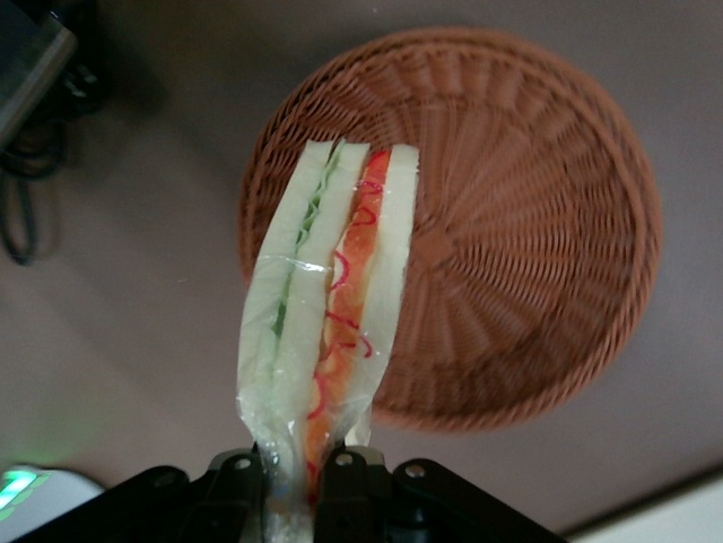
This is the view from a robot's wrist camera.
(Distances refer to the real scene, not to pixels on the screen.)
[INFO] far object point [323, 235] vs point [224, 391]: Point [224, 391]
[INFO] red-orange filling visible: Yes
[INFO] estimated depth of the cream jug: Not in the image
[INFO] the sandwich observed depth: 151 mm
